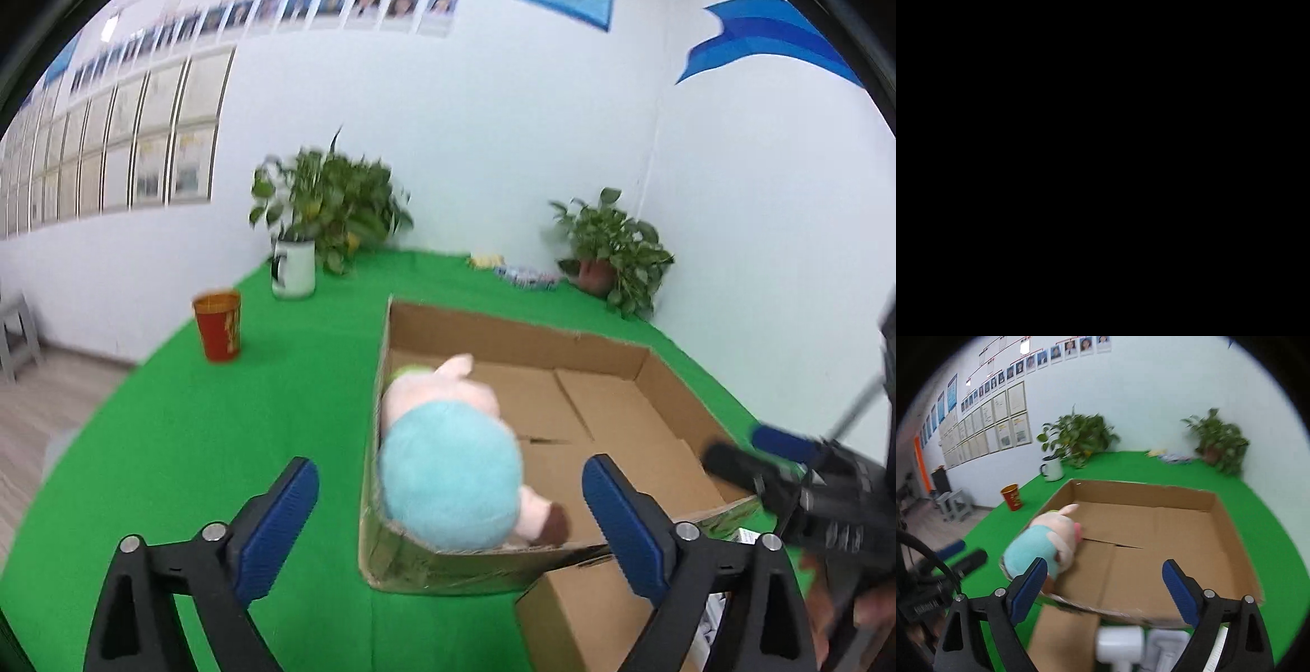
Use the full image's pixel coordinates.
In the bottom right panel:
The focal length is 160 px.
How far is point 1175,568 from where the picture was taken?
9.3cm

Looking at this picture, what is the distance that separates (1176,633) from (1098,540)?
255 mm

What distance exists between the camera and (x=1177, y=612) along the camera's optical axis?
0.205 m

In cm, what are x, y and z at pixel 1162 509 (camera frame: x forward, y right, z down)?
(44.5, 17.1, -1.5)

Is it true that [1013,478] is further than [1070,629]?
Yes

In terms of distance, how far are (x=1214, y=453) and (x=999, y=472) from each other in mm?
2060

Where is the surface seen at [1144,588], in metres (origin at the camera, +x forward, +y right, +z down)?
(0.253, 0.070, 0.132)

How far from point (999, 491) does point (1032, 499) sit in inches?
60.68

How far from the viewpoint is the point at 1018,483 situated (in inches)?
60.59

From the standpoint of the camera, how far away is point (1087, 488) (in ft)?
1.589

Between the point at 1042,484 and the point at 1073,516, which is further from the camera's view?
the point at 1042,484

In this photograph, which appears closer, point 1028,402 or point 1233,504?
point 1233,504

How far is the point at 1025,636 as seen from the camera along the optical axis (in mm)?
180

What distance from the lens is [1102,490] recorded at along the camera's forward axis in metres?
0.476

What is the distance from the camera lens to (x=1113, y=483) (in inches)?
17.90

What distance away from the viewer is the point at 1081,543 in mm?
356

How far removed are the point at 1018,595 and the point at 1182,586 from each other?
91 millimetres
